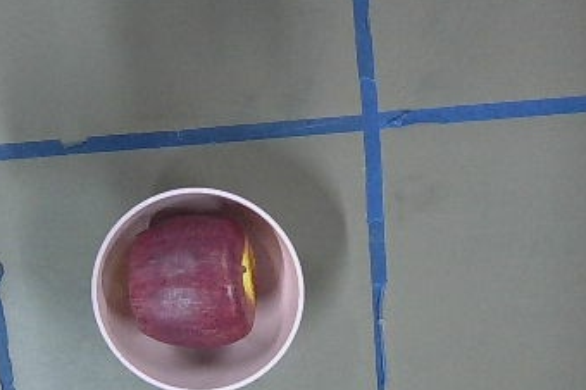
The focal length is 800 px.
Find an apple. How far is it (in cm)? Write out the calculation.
Pixel: (192, 289)
Opposite edges: (191, 214), (191, 347)
Span in pixels = 347 - 214 = 133 px
True span: about 7.5 cm
Depth = focal length * true span / span in pixels = 800 * 7.5 / 133 = 45.1 cm
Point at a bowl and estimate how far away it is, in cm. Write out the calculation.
Pixel: (200, 371)
Opposite edges: (92, 291), (304, 291)
Span in pixels = 304 - 92 = 212 px
True span: about 12.0 cm
Depth = focal length * true span / span in pixels = 800 * 12.0 / 212 = 45.3 cm
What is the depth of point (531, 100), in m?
0.48
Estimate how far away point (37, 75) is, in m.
0.48
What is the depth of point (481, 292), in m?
0.50
